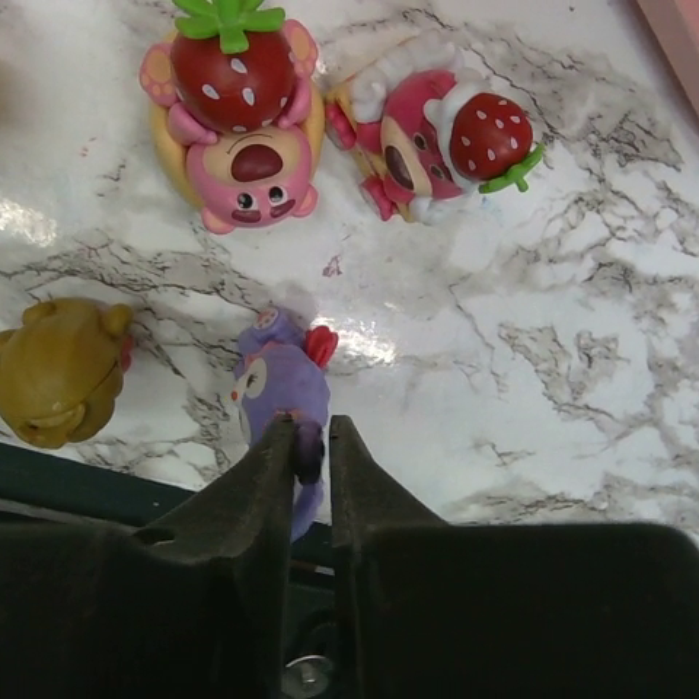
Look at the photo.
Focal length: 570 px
The fingertips would draw even with the yellow toy at (61, 364) after a forward move of 1.7 centimetres.
Counting only the direction the gripper points, the purple figurine is ahead of the jaw tips by 2.8 centimetres.
The strawberry toy at (233, 61) lies ahead of the gripper tips, along the gripper axis, by 5.5 centimetres.
The horizontal offset in the image from the tool tip to the purple figurine is 0.9 centimetres left.
Lining my fingers up with the strawberry toy at (233, 61) takes a sideways move of 1.7 centimetres left.
